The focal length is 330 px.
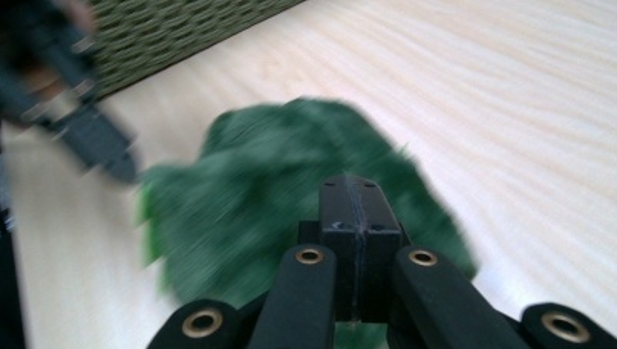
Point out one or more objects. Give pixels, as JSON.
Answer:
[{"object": "blurred plush", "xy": [282, 195]}]

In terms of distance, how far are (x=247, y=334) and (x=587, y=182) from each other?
233mm

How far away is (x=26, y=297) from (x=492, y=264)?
292 mm

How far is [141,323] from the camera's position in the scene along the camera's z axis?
0.196m

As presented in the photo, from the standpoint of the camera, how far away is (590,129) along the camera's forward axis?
0.224m

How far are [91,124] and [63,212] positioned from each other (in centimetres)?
14.0

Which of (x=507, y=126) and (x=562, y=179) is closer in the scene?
(x=562, y=179)

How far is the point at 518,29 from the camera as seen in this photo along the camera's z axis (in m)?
0.299

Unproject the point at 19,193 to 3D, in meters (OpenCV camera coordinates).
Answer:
(-0.244, 0.016, 0.282)

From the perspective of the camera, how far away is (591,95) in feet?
0.789

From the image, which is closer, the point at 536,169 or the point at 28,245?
the point at 536,169

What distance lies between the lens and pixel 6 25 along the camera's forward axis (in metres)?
0.161

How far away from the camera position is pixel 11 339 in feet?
0.941

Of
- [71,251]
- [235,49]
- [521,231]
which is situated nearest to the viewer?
[521,231]

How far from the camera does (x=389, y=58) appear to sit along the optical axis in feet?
0.996

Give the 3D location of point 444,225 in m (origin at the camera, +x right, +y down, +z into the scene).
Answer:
(0.060, 0.023, 0.146)

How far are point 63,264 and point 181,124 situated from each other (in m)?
0.138

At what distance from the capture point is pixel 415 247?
0.073 m
